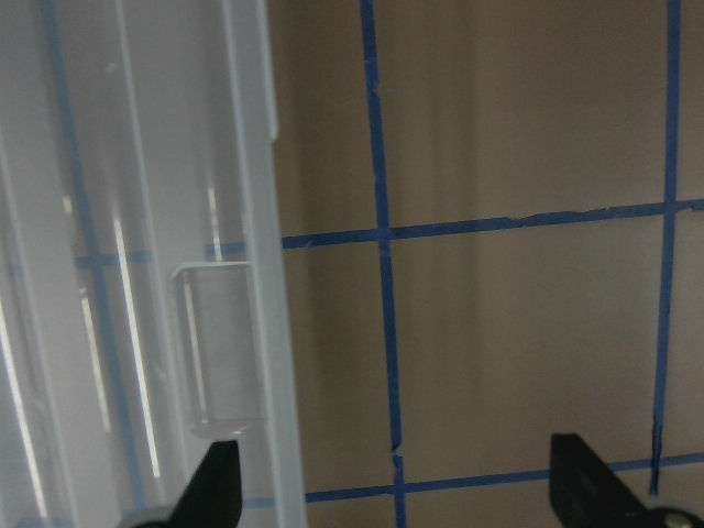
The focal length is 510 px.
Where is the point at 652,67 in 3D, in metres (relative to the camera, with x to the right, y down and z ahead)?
(0.230, -0.151, 0.392)

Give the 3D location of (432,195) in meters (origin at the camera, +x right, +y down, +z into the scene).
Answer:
(0.063, -0.055, 0.410)

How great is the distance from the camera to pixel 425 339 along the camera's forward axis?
0.438 m

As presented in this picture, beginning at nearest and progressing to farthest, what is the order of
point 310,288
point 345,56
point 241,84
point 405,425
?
point 241,84 < point 345,56 < point 310,288 < point 405,425

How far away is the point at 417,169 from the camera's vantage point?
0.405 metres

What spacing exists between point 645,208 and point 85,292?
464 millimetres

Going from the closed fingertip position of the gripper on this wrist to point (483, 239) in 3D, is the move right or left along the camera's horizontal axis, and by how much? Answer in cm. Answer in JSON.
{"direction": "right", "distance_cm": 9.4}

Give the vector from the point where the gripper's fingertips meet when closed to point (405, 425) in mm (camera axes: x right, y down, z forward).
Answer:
(34, 86, 295)

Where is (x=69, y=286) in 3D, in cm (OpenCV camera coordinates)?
(-23.3, 1.8, 41.9)

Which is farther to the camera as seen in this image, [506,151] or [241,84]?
[506,151]

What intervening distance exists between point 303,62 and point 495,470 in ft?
1.276

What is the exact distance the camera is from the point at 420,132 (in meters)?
0.399

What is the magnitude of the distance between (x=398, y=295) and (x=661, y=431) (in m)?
0.276

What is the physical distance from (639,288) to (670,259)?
0.113 ft

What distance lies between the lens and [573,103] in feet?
1.301

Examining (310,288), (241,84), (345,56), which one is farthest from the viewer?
(310,288)

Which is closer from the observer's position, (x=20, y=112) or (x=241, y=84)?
(x=241, y=84)

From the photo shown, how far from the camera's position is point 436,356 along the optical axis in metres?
0.442

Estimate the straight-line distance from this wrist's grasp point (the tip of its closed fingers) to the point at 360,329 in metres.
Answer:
0.274

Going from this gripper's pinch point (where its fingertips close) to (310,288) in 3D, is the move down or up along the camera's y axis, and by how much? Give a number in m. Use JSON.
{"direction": "up", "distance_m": 0.037}

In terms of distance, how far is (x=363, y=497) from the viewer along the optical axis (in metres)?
0.472

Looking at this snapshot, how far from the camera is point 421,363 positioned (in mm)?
443

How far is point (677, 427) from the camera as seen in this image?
18.26 inches

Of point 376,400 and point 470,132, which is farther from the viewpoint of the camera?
point 376,400

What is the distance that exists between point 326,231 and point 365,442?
19.4cm

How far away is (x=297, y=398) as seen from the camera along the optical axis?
17.60 inches

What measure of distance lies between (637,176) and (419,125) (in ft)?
0.594
